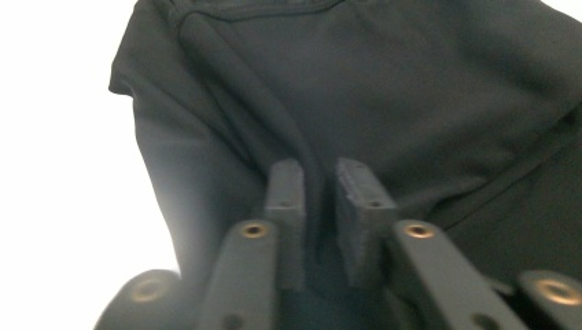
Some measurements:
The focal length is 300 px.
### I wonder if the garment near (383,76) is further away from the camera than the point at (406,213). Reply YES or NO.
YES.

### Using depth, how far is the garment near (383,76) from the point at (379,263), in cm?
10.2 cm.

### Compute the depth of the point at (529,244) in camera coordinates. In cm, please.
11.7 cm.

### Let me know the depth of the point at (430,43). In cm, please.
15.9 cm.

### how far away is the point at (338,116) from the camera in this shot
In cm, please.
13.4 cm.

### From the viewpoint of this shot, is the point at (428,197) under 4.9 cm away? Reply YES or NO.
NO.

